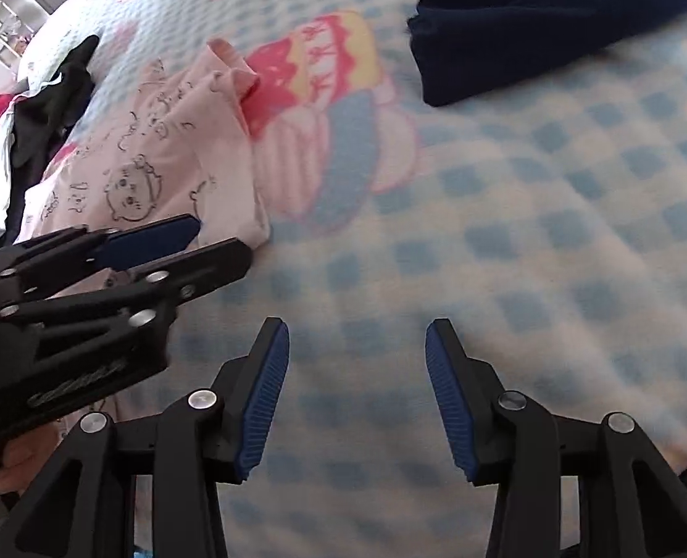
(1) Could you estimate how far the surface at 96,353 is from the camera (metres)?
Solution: 0.084
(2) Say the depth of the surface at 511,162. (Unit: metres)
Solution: 0.139
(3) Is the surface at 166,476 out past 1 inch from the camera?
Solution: yes
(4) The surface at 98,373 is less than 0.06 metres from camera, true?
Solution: no
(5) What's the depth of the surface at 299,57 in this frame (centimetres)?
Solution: 23.5
